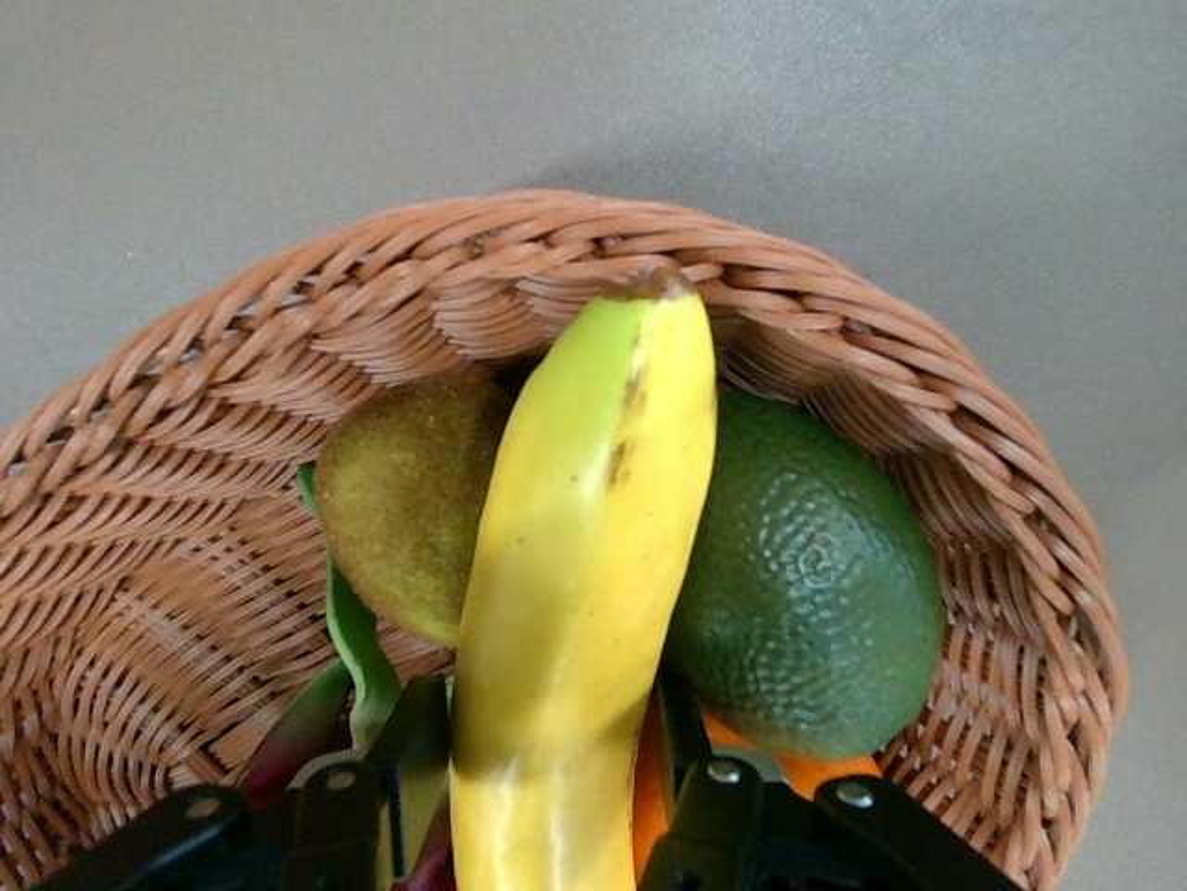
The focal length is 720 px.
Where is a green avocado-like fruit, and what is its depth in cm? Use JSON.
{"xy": [807, 576], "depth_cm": 13.7}
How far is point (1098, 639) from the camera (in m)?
0.143
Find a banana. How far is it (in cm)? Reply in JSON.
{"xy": [585, 555], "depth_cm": 12.0}
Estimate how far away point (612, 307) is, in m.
0.117
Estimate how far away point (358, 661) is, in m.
0.171
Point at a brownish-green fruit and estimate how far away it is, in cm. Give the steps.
Position in the image: (410, 490)
Opposite edges: (372, 609), (428, 378)
Apparent span = sqrt((428 - 372)^2 + (609 - 378)^2) = 238 px
Actual span: about 5.4 cm
Distance = focal length * actual span / apparent span = 720 * 5.4 / 238 = 16.3 cm
